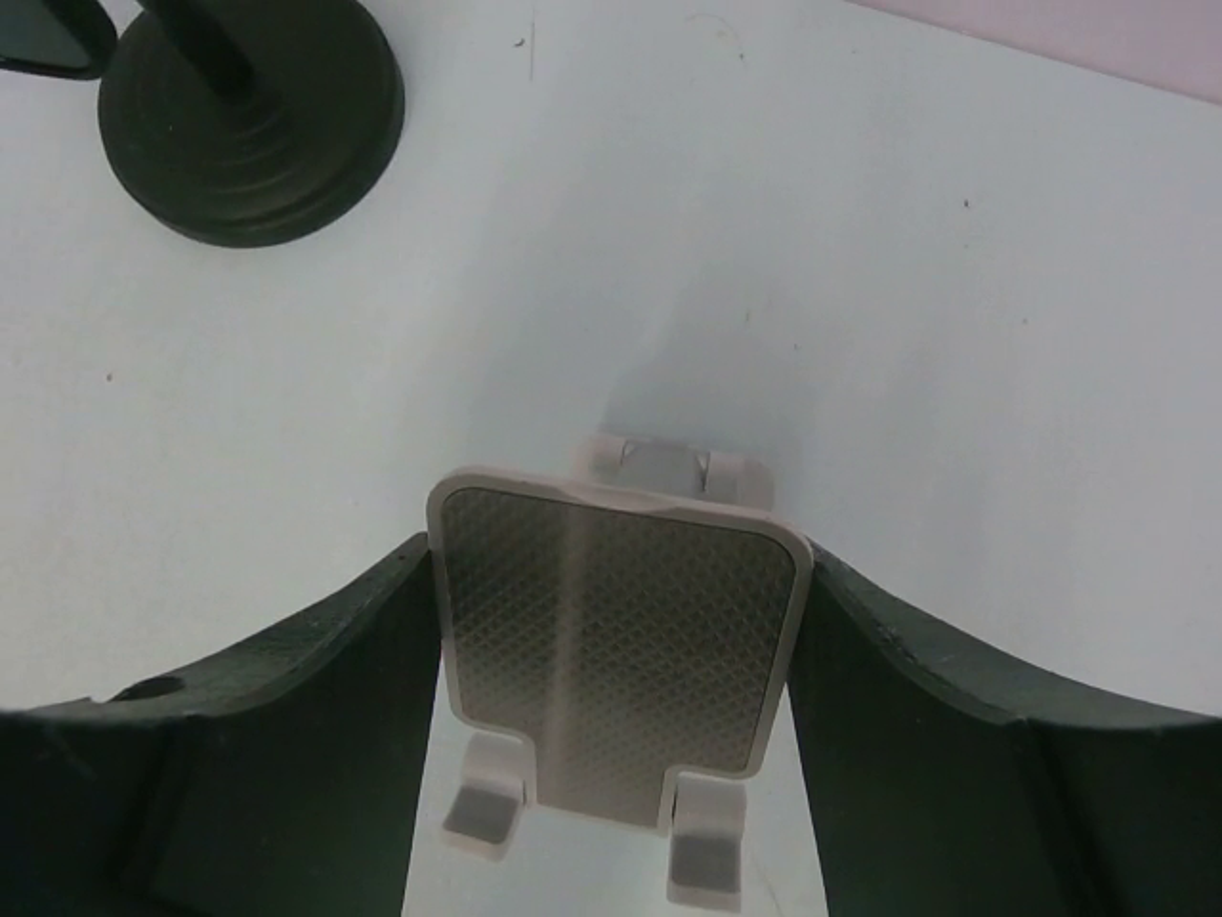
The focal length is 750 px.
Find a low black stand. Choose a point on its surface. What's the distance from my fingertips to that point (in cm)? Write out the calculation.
Where the fingertips would meet: pixel (613, 549), depth ≈ 14.9 cm
Low black stand: pixel (252, 115), depth ≈ 26.9 cm
Ahead = object depth - fingertip depth = 26.9 - 14.9 = 12.0 cm
Right of the fingertips ≈ -13.2 cm
Down from the fingertips ≈ -14.4 cm
Total distance = sqrt(ahead^2 + right^2 + down^2) = sqrt(12.0^2 + (-13.2)^2 + (-14.4)^2) = 22.9 cm
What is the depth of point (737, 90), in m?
0.28
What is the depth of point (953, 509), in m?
0.25
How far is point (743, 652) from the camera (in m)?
0.13
